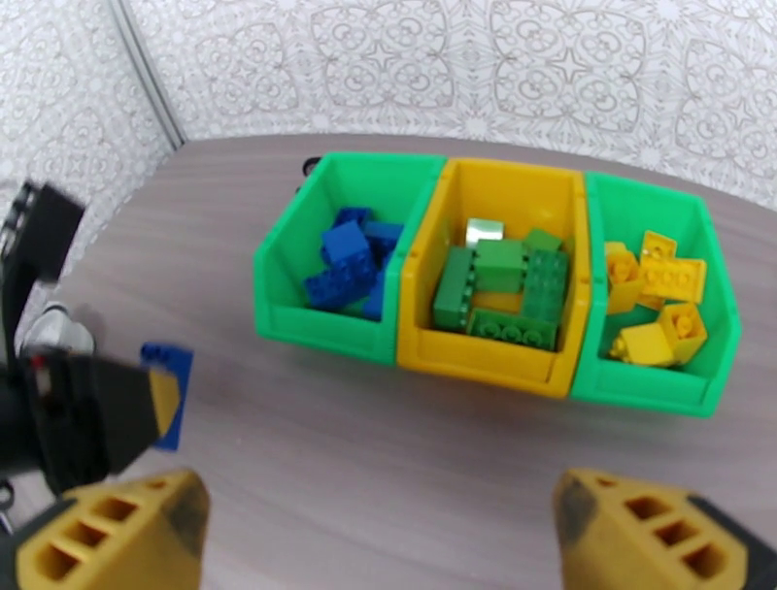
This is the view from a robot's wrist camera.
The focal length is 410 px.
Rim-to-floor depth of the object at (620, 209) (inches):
3.0
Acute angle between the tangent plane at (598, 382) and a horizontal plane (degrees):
46
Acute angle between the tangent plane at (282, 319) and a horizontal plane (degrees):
39
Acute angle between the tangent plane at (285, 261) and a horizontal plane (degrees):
87
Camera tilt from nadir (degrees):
39
